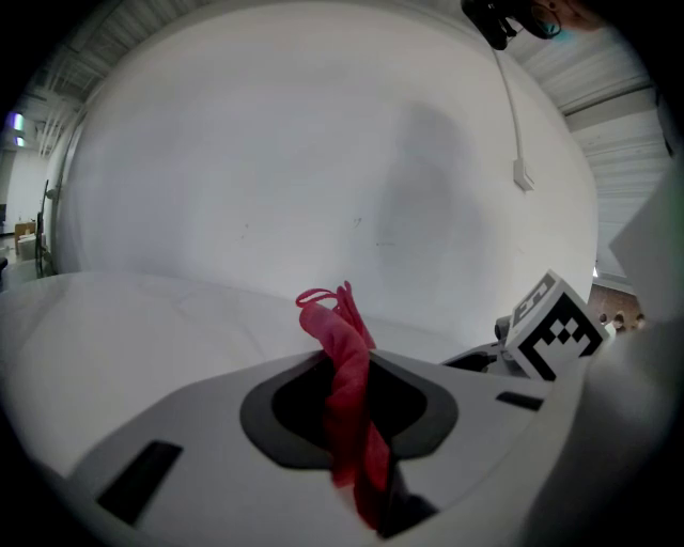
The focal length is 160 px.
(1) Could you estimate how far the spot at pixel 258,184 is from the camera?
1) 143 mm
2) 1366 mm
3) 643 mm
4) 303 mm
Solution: 4)
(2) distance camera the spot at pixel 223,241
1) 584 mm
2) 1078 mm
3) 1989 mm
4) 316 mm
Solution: 4)
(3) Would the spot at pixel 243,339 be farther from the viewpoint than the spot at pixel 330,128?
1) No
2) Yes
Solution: 1)
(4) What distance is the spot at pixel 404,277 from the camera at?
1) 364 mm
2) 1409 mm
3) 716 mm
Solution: 1)
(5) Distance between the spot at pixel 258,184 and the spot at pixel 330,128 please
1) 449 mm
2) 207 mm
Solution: 2)
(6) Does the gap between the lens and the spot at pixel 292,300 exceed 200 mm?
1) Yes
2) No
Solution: 1)
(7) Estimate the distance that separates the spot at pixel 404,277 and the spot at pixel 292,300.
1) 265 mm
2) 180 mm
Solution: 1)
